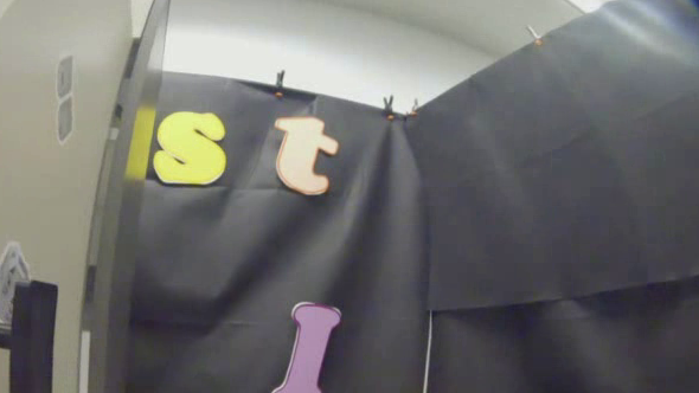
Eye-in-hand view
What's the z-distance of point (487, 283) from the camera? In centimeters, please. 83.0 centimetres
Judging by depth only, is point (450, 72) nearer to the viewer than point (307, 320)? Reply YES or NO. NO
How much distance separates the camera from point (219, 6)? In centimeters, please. 135.6 centimetres
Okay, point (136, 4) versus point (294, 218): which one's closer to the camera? point (136, 4)
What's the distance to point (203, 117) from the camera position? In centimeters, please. 97.3 centimetres
